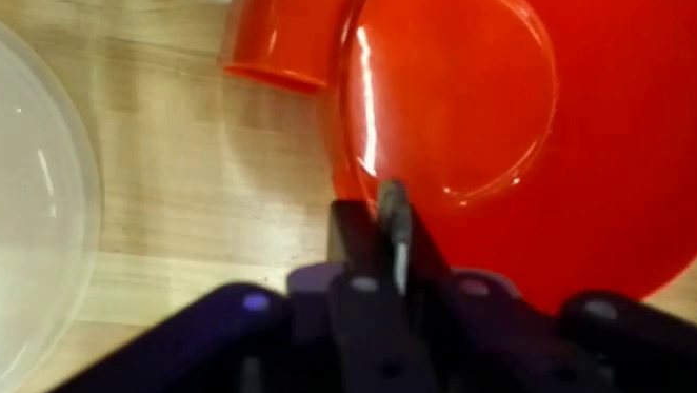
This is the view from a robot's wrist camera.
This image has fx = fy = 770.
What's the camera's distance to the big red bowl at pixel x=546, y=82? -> 32.1 cm
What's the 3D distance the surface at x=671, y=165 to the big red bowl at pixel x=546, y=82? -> 6.2 cm
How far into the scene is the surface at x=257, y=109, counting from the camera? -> 28.5 cm
